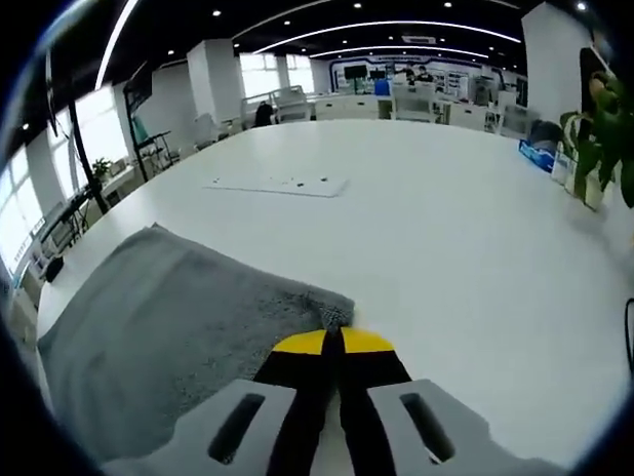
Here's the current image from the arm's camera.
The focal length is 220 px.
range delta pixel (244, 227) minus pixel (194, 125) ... -262.3 cm
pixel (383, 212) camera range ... 22.7 cm
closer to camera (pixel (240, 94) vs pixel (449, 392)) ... Pixel (449, 392)
